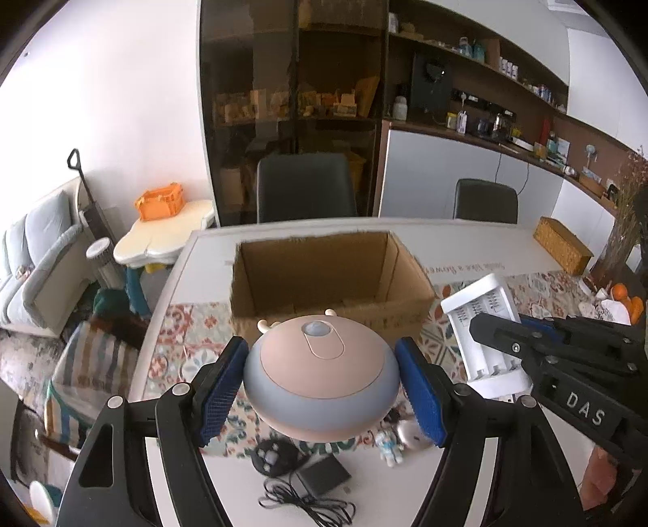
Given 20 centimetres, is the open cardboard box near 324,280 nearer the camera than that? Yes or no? no
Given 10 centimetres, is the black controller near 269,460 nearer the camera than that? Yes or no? no
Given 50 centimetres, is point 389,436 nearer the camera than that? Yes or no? yes
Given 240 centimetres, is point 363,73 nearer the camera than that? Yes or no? yes
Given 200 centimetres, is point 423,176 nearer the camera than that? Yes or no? yes
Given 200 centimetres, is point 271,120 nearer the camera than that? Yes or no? yes
